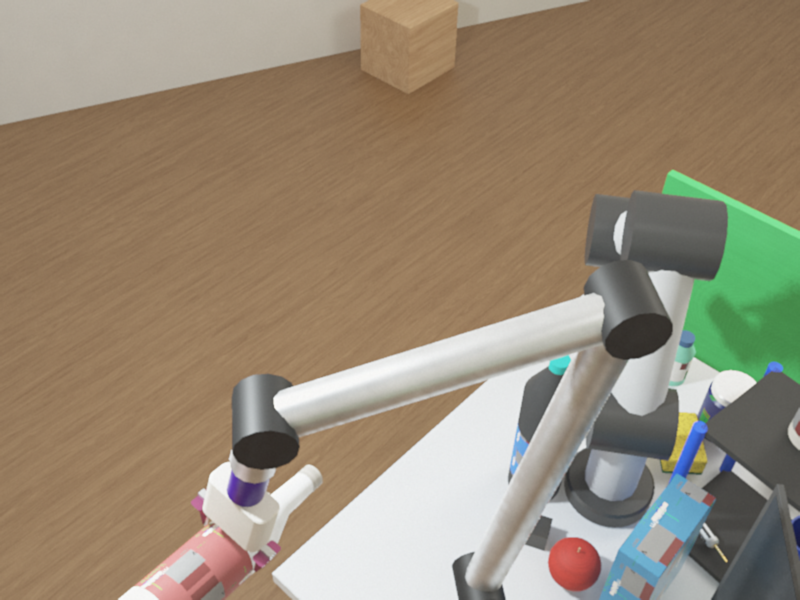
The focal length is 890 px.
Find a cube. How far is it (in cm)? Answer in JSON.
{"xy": [540, 533], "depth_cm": 137.5}
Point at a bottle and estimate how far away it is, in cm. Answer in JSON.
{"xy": [218, 554], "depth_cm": 97.5}
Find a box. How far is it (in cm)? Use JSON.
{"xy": [659, 543], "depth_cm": 118.2}
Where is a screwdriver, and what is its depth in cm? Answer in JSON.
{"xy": [710, 538], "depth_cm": 138.4}
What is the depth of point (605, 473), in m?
1.38
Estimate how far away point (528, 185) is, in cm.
301.7
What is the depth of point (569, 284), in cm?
268.6
